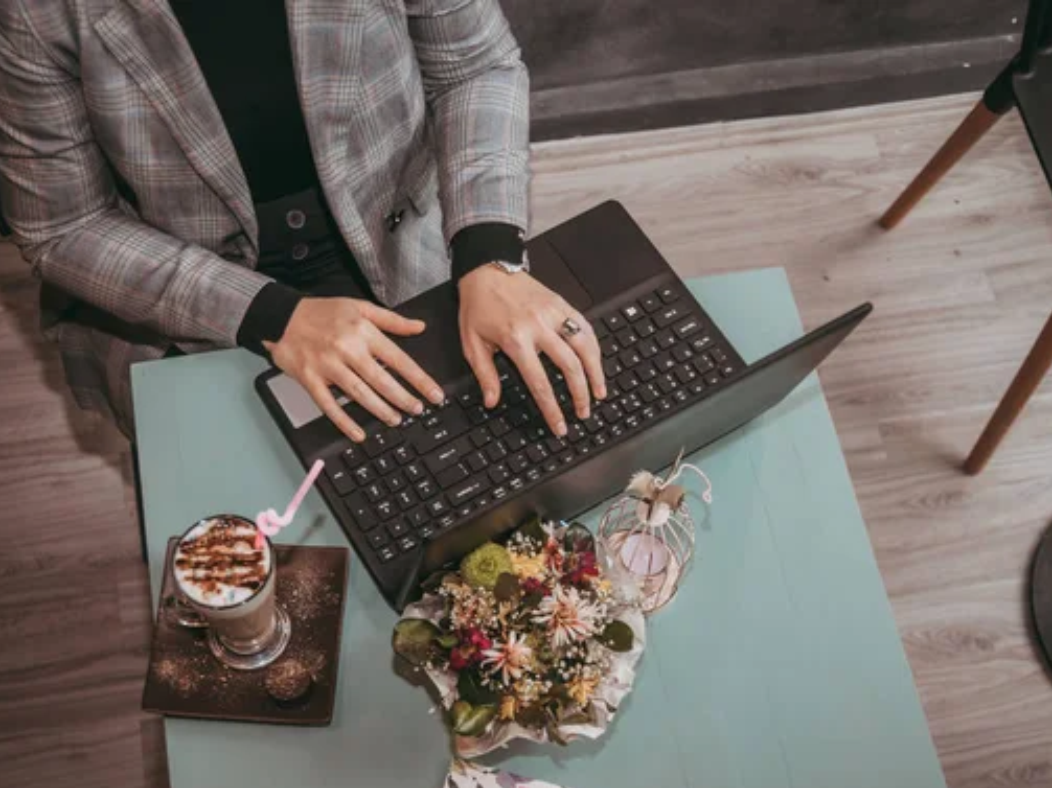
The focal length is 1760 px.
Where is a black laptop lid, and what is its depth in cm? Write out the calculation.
Pixel: (670, 433)
Edge pixels: (402, 596), (871, 308)
Size in the image = sqrt((871 - 402)^2 + (596 - 308)^2) = 550 px
True size: about 36.6 cm
Depth = focal length * true size / size in the image = 1760 * 36.6 / 550 = 117.1 cm
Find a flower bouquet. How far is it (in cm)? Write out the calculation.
Pixel: (526, 640)
Edge pixels: (425, 674), (636, 600)
Size in the image = sqrt((636 - 425)^2 + (674 - 600)^2) = 224 px
True size: about 14.5 cm
Depth = focal length * true size / size in the image = 1760 * 14.5 / 224 = 113.9 cm
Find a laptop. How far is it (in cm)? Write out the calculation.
Pixel: (511, 439)
Edge pixels: (327, 502), (871, 306)
Size in the image = sqrt((871 - 327)^2 + (502 - 306)^2) = 578 px
True size: about 40.9 cm
Depth = focal length * true size / size in the image = 1760 * 40.9 / 578 = 124.5 cm
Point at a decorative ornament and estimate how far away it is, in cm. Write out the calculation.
Pixel: (653, 531)
Edge pixels: (643, 611), (678, 454)
Size in the image = sqrt((678 - 643)^2 + (611 - 454)^2) = 161 px
True size: about 11.1 cm
Depth = focal length * true size / size in the image = 1760 * 11.1 / 161 = 121.3 cm
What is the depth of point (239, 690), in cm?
120.3
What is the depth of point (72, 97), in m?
1.27
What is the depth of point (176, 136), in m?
1.29
